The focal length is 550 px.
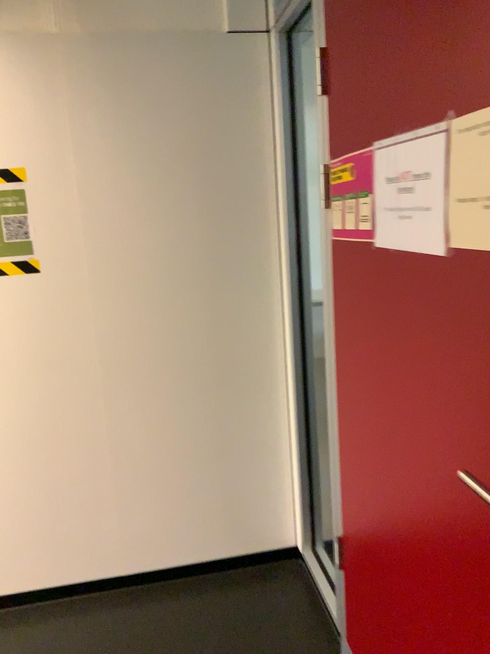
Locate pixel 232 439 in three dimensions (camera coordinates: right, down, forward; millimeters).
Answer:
(-47, 487, 2225)

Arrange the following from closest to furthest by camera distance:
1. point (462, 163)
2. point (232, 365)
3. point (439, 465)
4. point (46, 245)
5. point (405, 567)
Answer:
1. point (462, 163)
2. point (439, 465)
3. point (405, 567)
4. point (46, 245)
5. point (232, 365)

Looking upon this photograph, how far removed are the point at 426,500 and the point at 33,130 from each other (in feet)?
5.58

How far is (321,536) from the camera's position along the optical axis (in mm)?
2340

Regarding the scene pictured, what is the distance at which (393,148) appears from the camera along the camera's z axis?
1129 millimetres

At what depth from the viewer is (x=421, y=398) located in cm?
111

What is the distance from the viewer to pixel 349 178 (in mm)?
1426

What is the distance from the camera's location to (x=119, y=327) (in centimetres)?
206

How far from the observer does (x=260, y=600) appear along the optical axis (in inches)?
85.4

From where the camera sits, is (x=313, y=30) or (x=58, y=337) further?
(x=58, y=337)

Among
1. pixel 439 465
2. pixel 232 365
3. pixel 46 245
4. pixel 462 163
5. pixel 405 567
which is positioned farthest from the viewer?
pixel 232 365

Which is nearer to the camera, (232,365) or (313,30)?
(313,30)

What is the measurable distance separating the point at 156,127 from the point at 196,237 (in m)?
0.42

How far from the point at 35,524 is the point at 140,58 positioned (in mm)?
1788

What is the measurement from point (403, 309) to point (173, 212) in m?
1.13

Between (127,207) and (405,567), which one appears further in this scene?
(127,207)

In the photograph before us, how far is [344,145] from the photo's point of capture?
1433 mm

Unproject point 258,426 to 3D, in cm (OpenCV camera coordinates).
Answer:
(6, 44, 224)

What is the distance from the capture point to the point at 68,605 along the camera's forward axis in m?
2.19

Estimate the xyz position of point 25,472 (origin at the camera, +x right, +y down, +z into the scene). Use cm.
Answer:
(-84, 59, 210)

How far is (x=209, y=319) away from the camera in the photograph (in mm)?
2125

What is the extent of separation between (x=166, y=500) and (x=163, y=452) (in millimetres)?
209

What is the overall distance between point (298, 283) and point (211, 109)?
713mm
